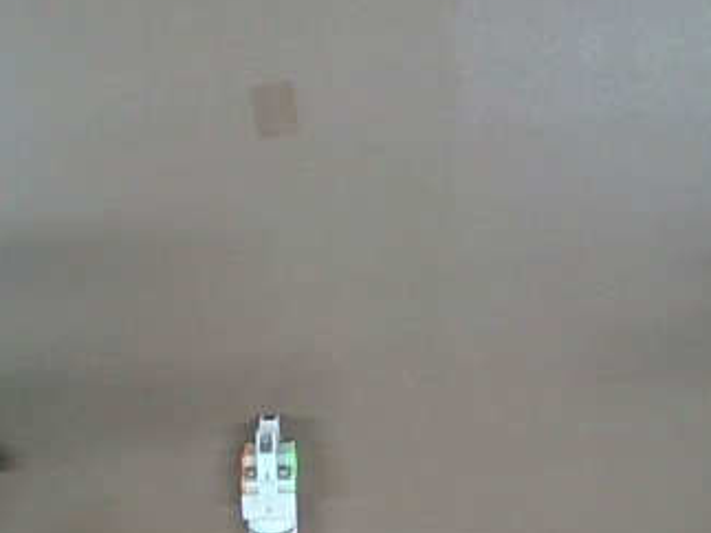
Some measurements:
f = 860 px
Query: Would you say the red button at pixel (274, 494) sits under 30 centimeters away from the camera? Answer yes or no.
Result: No
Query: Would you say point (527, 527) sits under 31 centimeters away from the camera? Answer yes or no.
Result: No
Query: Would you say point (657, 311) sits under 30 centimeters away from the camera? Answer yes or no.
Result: No
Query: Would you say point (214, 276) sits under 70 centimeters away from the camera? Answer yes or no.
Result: Yes
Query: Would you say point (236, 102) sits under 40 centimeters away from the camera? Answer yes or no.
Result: No
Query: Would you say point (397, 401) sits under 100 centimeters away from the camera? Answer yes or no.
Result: Yes
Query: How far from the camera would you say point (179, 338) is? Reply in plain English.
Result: Looks like 49.5 centimeters.
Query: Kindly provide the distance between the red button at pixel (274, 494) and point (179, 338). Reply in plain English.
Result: My estimate is 10.4 centimeters.
